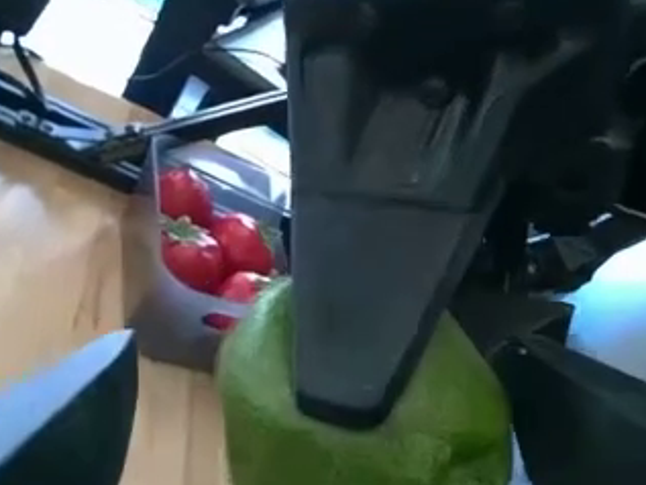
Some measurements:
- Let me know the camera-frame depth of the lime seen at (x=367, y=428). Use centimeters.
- 8.6 centimeters
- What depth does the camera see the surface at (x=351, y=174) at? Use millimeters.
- 104 millimeters
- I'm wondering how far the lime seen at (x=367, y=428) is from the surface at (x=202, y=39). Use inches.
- 33.0 inches
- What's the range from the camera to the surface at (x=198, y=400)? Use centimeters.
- 48.0 centimeters
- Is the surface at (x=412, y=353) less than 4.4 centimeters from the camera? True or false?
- false
